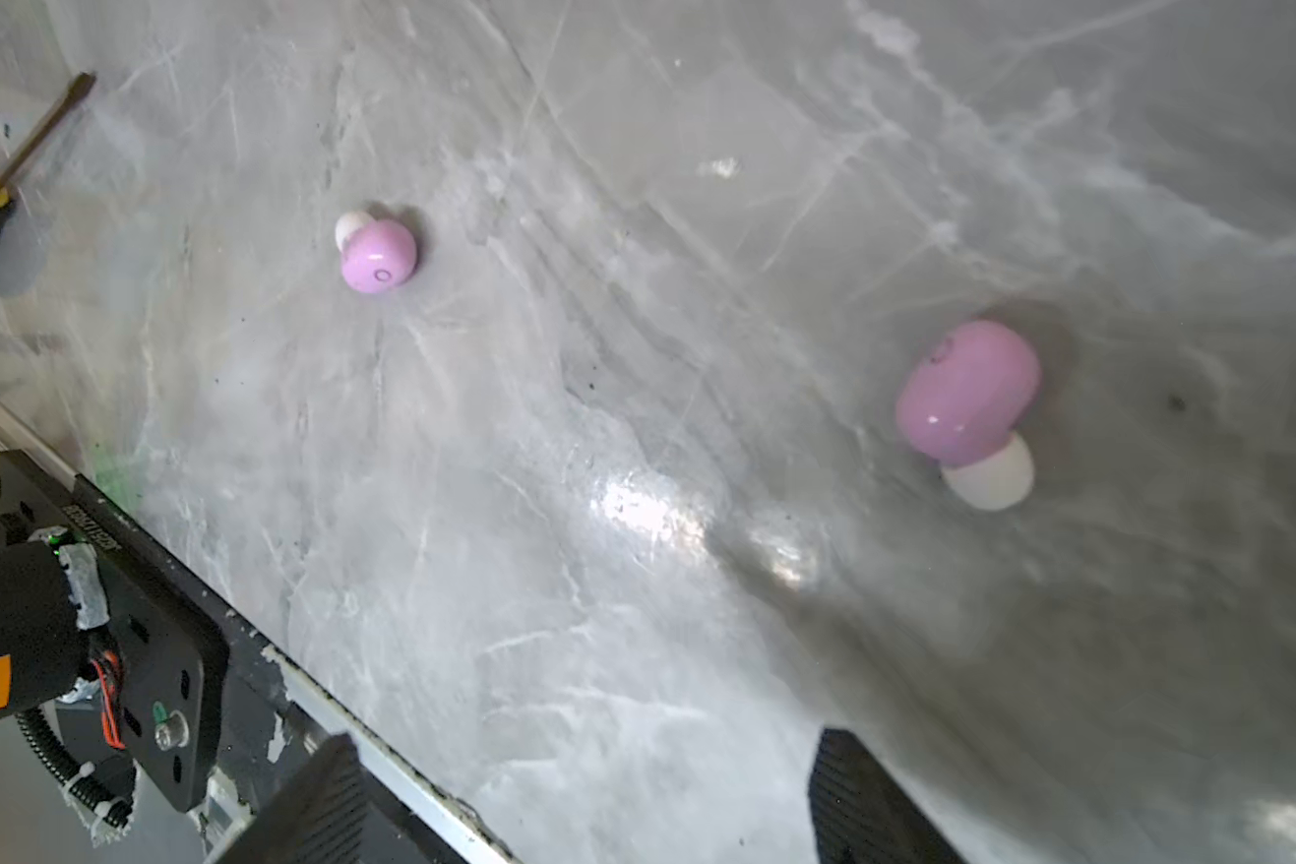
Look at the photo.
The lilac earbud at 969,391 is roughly 2.1 centimetres across.
